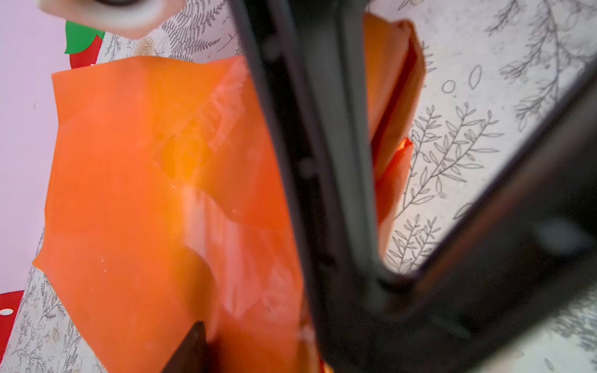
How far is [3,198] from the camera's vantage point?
0.318 m

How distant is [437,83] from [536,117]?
41 mm

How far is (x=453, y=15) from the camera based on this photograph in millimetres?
143

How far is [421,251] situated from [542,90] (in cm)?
8.1

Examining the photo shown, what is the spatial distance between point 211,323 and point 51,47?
44.1 centimetres

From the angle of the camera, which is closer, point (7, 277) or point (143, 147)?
point (143, 147)

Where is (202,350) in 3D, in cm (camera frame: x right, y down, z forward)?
(-2.9, 4.6, 8.2)

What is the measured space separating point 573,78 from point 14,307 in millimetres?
599

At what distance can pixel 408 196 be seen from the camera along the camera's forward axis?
14.1 cm

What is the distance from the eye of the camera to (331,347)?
57 millimetres

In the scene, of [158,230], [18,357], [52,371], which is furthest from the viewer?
[18,357]

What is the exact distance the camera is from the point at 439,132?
13.9cm

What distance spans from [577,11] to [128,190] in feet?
0.668

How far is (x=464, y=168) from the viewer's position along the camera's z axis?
132 mm

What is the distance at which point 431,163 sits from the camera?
0.139m

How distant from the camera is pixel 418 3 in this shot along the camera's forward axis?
0.152 meters

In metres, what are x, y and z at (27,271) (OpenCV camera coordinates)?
(-0.387, 0.113, 0.355)

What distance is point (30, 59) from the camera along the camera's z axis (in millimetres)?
312

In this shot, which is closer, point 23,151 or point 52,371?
point 52,371

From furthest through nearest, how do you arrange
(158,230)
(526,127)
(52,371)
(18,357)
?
(18,357), (52,371), (526,127), (158,230)

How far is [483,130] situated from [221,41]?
0.197 m

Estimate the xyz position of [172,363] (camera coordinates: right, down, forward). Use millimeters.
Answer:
(-35, 45, 73)

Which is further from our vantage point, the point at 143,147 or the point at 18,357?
the point at 18,357
